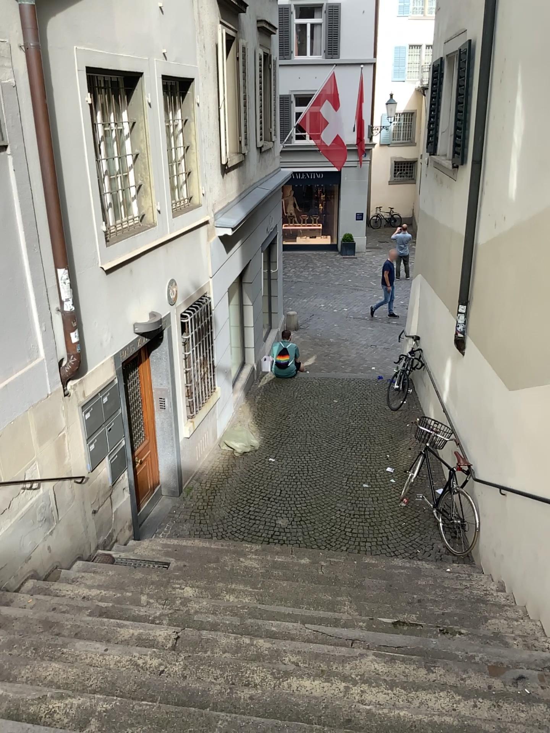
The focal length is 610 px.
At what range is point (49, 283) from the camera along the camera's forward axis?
428cm

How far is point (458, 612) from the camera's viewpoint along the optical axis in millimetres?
4160

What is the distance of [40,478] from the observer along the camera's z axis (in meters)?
4.40

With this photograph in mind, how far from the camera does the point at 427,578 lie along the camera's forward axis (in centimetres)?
491

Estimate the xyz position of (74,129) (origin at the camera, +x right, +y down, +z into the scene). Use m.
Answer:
(-1.47, -1.70, 4.52)

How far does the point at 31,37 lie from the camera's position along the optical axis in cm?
389

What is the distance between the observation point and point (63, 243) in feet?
14.5

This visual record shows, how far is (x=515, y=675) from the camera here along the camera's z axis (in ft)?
10.4

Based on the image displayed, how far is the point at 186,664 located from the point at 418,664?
4.03 ft

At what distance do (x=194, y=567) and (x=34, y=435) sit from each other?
5.50 ft

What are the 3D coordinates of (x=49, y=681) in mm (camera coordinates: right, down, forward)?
(-1019, 1463, 2766)

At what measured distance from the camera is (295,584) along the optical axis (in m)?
4.62

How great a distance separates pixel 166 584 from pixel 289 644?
54.2 inches

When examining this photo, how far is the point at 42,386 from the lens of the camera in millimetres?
4375

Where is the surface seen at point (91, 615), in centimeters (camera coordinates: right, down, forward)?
(-111, 157, 373)
